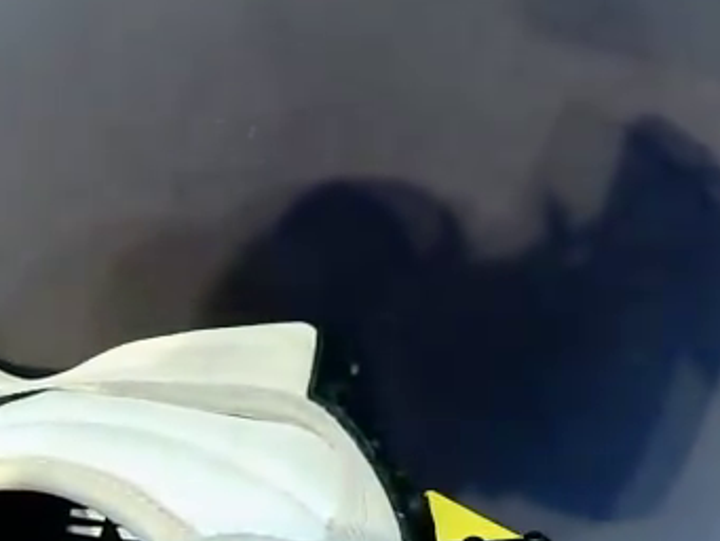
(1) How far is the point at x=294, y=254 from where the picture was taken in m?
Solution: Approx. 0.147 m.
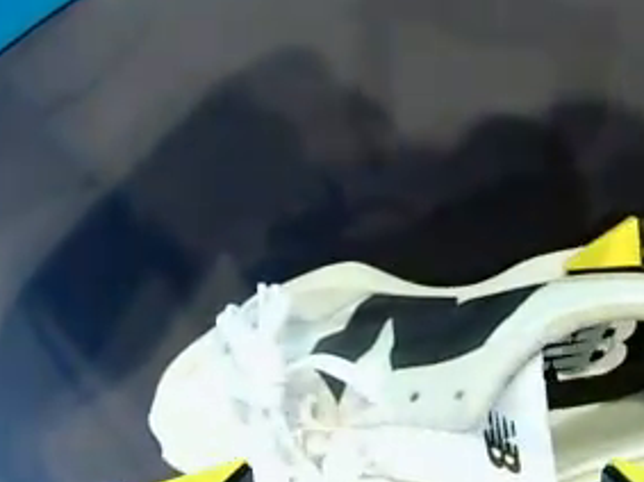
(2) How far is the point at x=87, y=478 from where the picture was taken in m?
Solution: Approx. 0.328 m.
